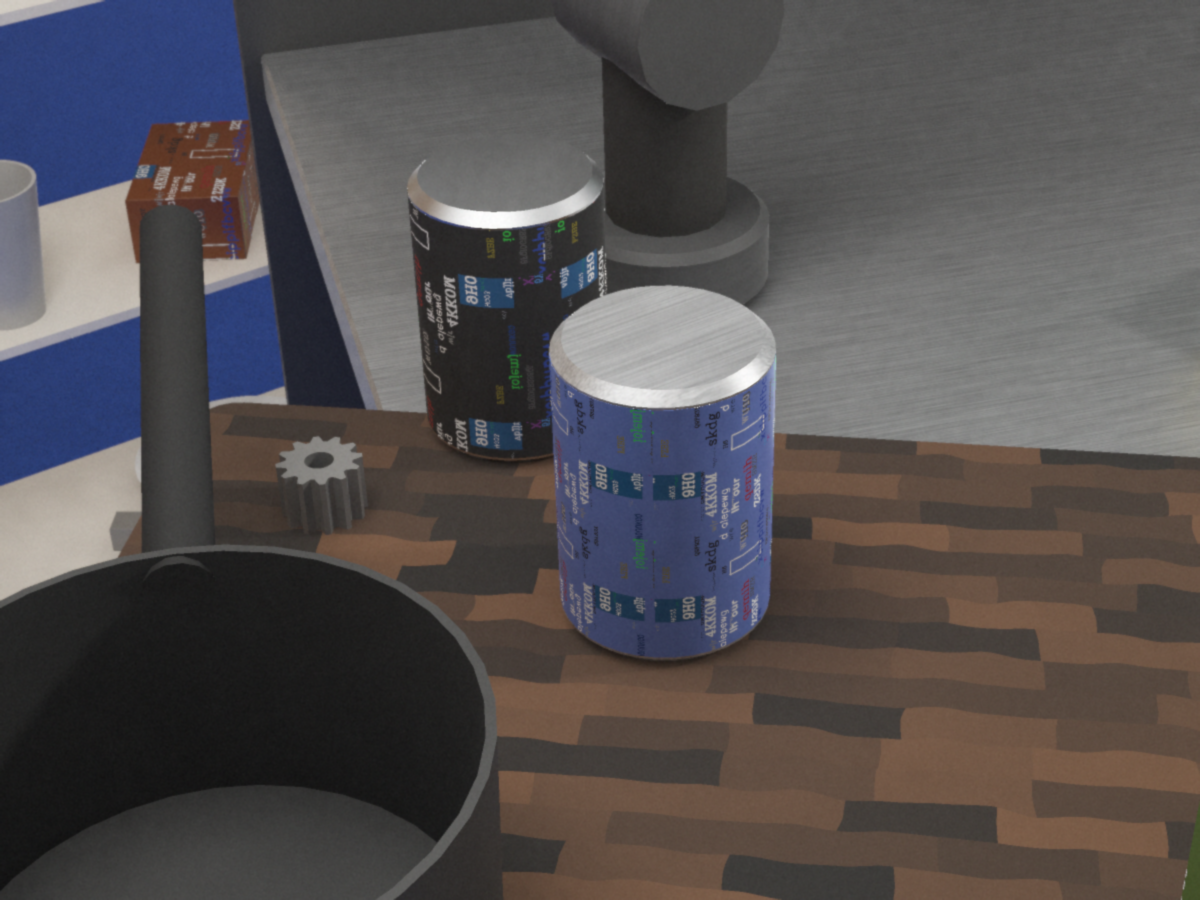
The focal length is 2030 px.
More than 100 cm between the camera and pixel (159, 868)? Reply YES or NO.

NO

Is the can at (501, 283) in front of pixel (231, 808), as seen from the camera? Reply YES or NO.

NO

distance camera the gear at (322, 485)
In centimetres, please.

74.8 cm

